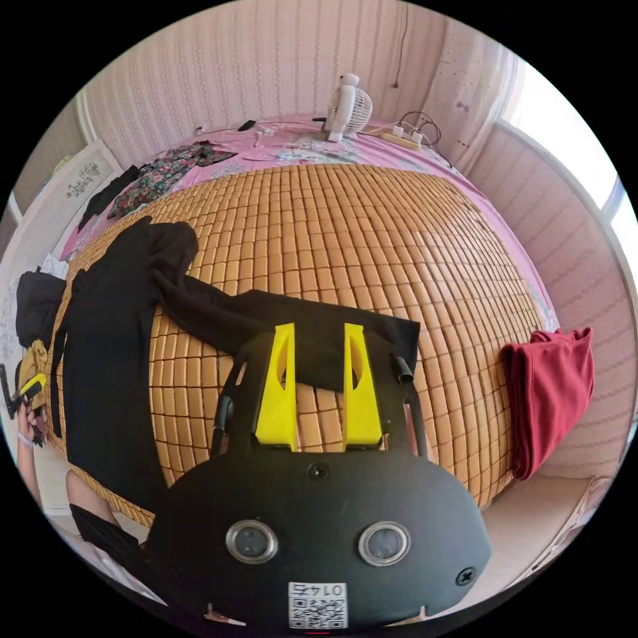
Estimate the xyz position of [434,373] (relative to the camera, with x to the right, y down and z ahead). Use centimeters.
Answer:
(14.7, 6.2, 20.6)

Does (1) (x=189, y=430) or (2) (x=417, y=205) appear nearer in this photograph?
(1) (x=189, y=430)

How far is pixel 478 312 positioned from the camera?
24.4cm

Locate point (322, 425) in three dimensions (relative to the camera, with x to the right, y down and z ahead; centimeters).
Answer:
(0.3, 10.9, 18.6)

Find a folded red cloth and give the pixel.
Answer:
(548, 392)

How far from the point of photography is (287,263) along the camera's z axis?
0.259 m

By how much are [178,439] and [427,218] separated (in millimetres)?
574

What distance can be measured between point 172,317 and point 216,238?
6.22 inches

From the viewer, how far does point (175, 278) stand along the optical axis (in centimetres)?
23.7

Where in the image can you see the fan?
(349, 106)

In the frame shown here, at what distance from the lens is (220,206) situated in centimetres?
31.4

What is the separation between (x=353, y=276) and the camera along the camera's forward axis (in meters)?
0.254

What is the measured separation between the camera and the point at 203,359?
8.01 inches

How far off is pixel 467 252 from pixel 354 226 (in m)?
0.242

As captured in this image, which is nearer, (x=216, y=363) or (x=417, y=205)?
(x=216, y=363)

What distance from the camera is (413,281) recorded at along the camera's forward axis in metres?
0.256

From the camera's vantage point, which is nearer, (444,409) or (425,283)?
(444,409)

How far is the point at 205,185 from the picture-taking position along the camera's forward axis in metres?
0.359

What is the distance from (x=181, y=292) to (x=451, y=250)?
47.1 centimetres
